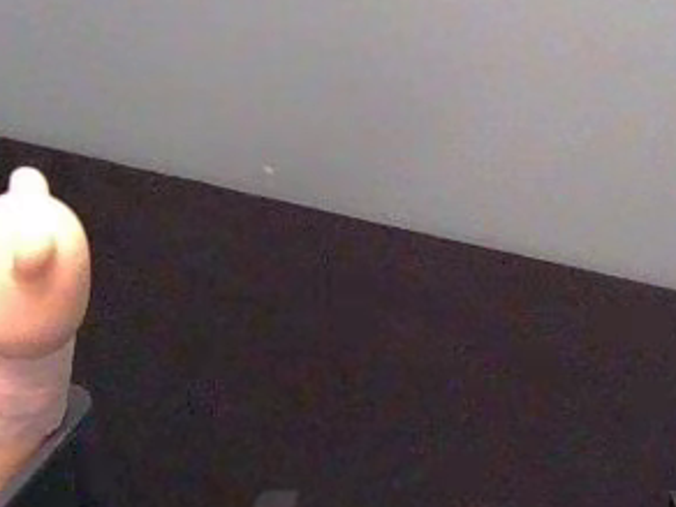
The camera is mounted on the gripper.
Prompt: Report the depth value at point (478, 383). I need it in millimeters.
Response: 340 mm

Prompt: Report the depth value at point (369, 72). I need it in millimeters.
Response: 411 mm

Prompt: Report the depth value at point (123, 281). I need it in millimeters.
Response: 386 mm

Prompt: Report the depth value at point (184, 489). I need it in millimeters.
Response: 294 mm

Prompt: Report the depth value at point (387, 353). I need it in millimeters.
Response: 354 mm

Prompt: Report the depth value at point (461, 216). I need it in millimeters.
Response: 431 mm

